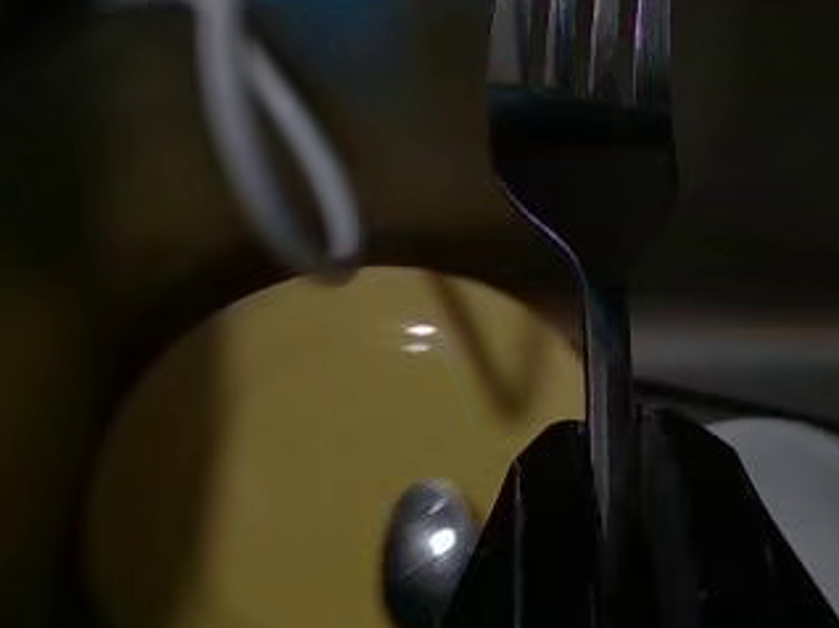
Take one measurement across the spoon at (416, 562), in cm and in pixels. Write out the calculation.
Physical size ~ 5.8 cm
Endpoints: (390, 620), (452, 486)
Size in pixels = sqrt((452 - 390)**2 + (620 - 486)**2) = 148 px
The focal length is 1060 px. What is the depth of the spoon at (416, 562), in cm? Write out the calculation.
Distance = focal length * physical size / size in pixels = 1060 * 5.8 / 148 = 41.5 cm
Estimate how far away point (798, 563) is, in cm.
8.1
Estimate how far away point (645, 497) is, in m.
0.09
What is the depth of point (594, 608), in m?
0.07
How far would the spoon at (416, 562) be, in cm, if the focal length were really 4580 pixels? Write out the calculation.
Distance = focal length * physical size / size in pixels = 4580 * 5.8 / 148 = 179.5 cm
